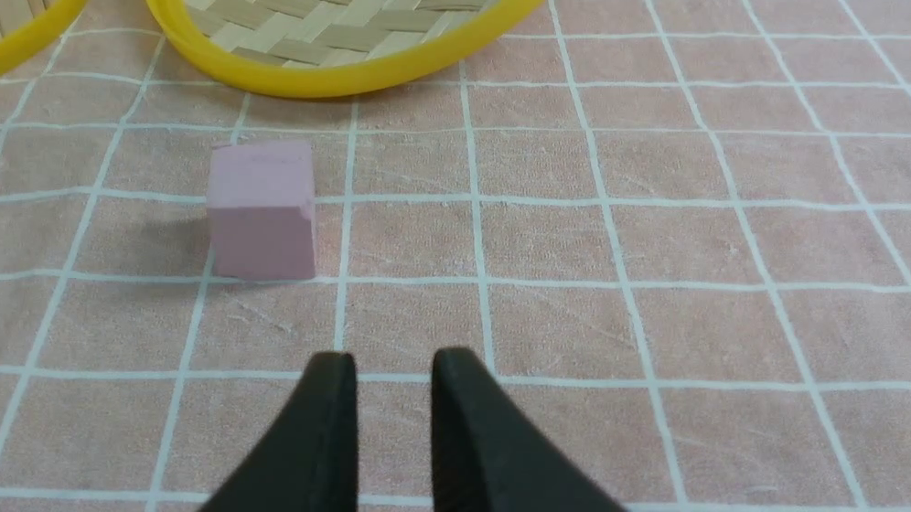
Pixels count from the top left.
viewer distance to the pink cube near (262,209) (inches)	10.7
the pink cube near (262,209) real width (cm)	3.5
